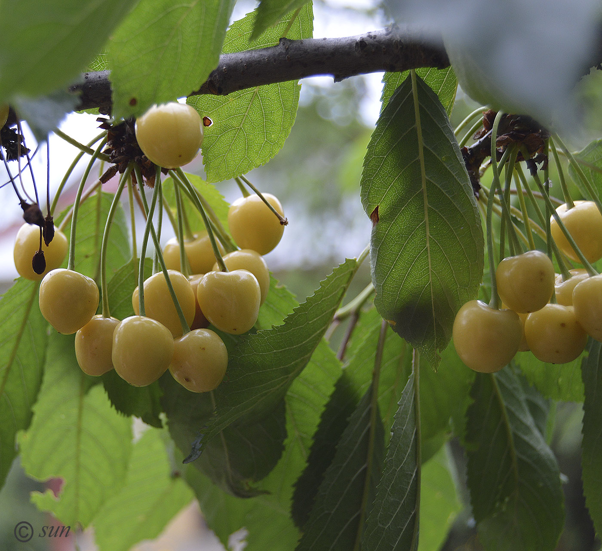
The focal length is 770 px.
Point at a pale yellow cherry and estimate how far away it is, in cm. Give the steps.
Pixel: (230, 299)
Edges: (206, 273), (253, 325)
Apparent size = √((253 - 206)² + (325 - 273)²) = 70 px
Real size ≈ 2.2 cm
Distance = focal length × real size / apparent size = 770 × 2.2 / 70 = 24.2 cm
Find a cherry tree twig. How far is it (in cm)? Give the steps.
Pixel: (299, 62)
Edges: (70, 90), (440, 44)
Apparent size = √((440 - 70)² + (90 - 44)²) = 373 px
Real size ≈ 11.5 cm
Distance = focal length × real size / apparent size = 770 × 11.5 / 373 = 23.7 cm
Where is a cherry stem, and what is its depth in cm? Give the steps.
Pixel: (490, 213)
Edges: (492, 307), (498, 112)
Apparent size = √((498 - 492)² + (307 - 112)²) = 195 px
Real size ≈ 6.1 cm
Distance = focal length × real size / apparent size = 770 × 6.1 / 195 = 24.1 cm
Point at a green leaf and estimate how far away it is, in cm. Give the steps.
Pixel: (421, 219)
Edges: (409, 80), (435, 366)
Apparent size = √((435 - 409)² + (366 - 80)²) = 287 px
Real size ≈ 8.8 cm
Distance = focal length × real size / apparent size = 770 × 8.8 / 287 = 23.6 cm
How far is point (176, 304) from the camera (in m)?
0.240
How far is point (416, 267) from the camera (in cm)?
23.6
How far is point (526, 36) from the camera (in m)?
0.157
